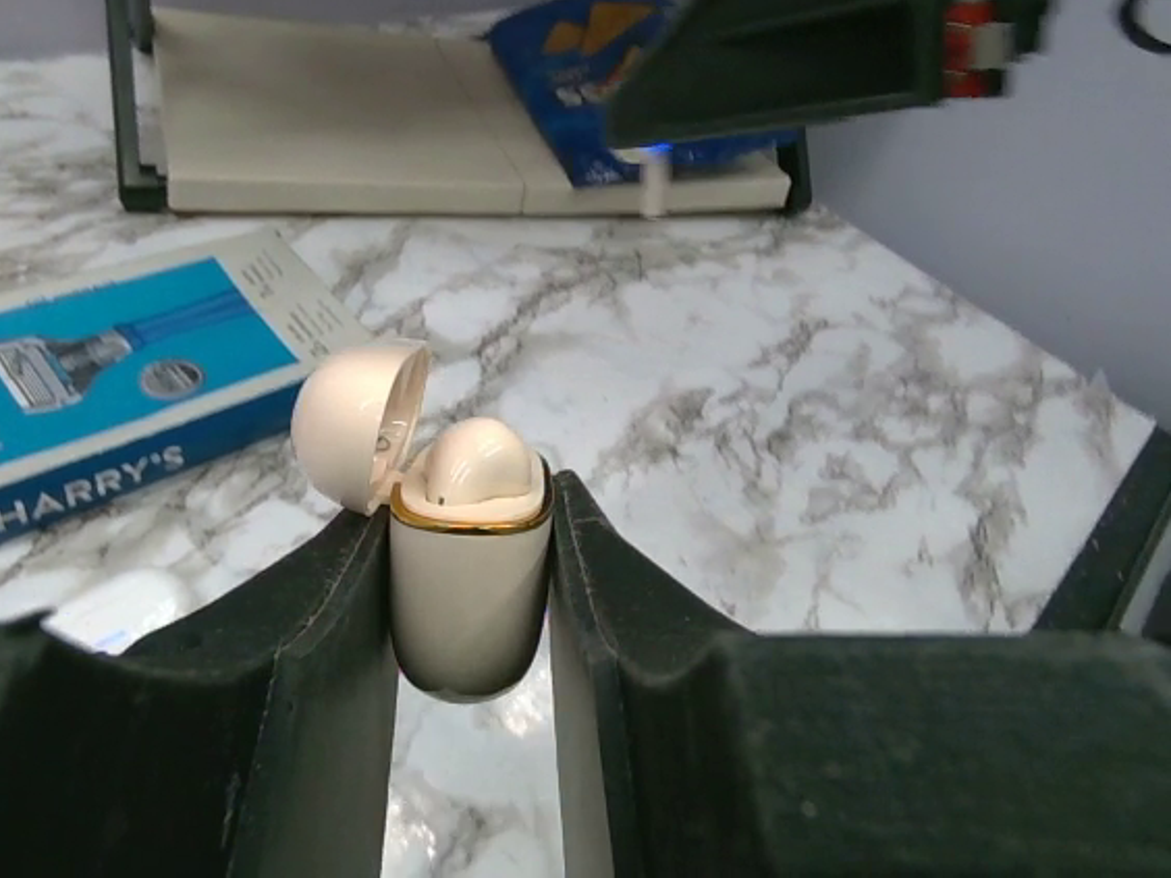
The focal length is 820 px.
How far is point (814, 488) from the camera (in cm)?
45.2
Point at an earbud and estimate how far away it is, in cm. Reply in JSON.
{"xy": [480, 461], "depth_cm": 11.1}
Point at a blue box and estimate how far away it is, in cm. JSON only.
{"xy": [52, 399], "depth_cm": 33.9}
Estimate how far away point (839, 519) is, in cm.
44.0
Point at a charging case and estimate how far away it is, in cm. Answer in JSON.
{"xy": [472, 561], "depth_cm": 10.5}
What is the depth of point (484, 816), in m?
0.291
